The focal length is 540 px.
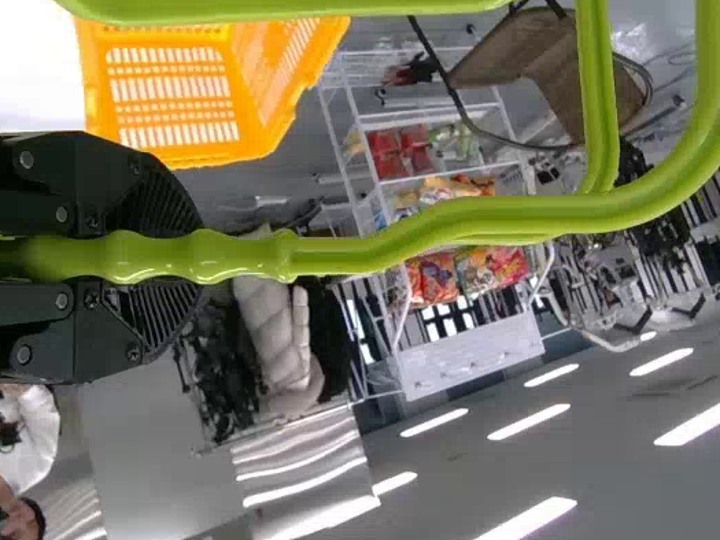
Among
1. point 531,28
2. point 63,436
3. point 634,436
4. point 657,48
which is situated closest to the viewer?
point 531,28

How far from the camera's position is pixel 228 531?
3.930 metres

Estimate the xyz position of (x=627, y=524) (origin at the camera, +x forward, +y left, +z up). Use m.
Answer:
(3.373, -1.682, -1.601)

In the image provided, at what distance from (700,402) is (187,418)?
15.909 ft

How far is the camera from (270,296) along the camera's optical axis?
3.773 meters

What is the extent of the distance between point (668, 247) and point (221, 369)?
3.479 meters

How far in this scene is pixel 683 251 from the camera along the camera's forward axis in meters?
4.260

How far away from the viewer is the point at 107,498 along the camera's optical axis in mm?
4108

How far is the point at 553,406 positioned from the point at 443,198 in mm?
5730

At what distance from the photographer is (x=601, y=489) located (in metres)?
4.012

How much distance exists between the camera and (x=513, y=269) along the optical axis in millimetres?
2367

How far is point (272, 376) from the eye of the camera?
3817 mm

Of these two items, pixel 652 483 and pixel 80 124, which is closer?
pixel 80 124

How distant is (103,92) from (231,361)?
3015 millimetres

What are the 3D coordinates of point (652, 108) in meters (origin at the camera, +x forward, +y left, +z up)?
(4.344, -2.409, 1.332)

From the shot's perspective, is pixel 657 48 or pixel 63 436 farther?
pixel 63 436

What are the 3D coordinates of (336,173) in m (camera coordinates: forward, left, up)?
(3.697, 0.160, 0.667)

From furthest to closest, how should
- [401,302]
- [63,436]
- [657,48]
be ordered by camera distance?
1. [63,436]
2. [657,48]
3. [401,302]

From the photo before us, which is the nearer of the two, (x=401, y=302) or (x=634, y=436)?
(x=401, y=302)

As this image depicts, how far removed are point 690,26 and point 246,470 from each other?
4.088 m

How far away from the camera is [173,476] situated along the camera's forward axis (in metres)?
4.283

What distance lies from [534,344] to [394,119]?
1144mm

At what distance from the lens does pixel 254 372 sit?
3843 mm
